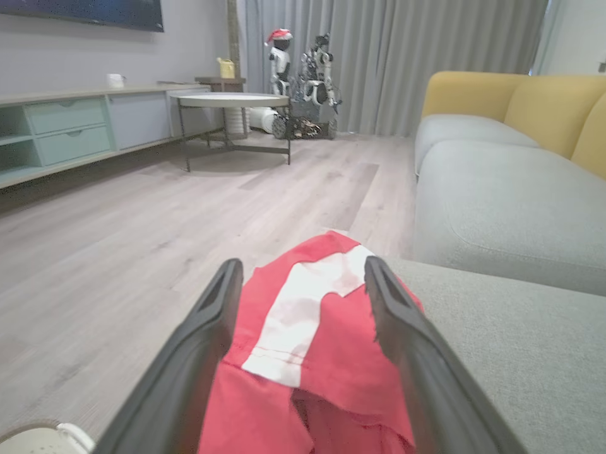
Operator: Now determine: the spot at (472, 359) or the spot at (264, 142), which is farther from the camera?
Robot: the spot at (264, 142)
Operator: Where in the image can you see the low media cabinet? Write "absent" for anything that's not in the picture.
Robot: (23, 138)
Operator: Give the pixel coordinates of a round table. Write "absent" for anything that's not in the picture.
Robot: (234, 100)
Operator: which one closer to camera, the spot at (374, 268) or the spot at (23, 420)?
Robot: the spot at (374, 268)
